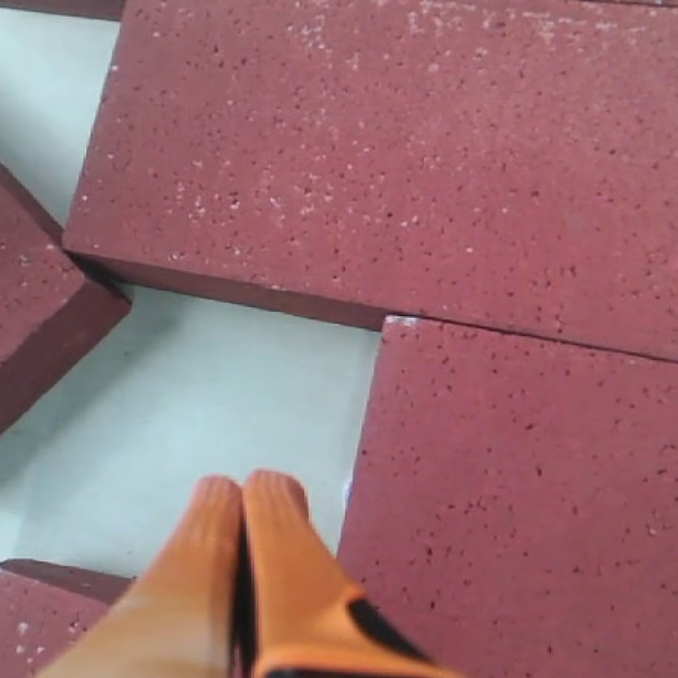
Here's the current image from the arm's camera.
To get my fingers lined up with the brick seen at (x=542, y=513), which way and how far do I move sideways? In inches, please.
Right: 3.7 inches
Please report the distance between the lens and the brick seen at (x=542, y=513). In inches, please.
9.2 inches
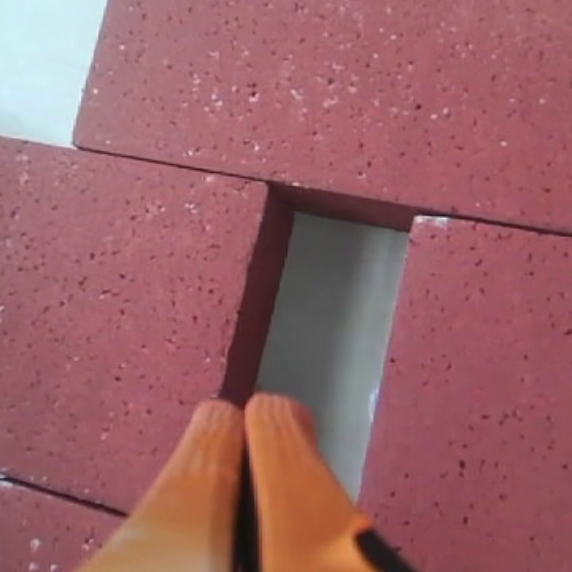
To get my fingers lined up with the brick seen at (x=566, y=442), which way and how far do I move sideways? In inches, please.
Right: 3.7 inches
Please report the distance between the lens and the brick seen at (x=566, y=442). In inches, please.
9.1 inches
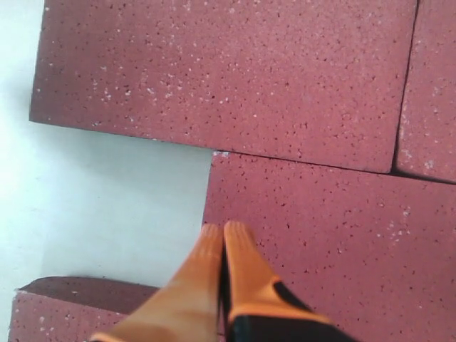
To get my fingers lined up with the brick seen at (x=360, y=242), which way and how far do I move sideways? In inches, please.
Right: 3.3 inches
Please report the distance between the lens and the brick seen at (x=360, y=242). In inches, please.
8.6 inches
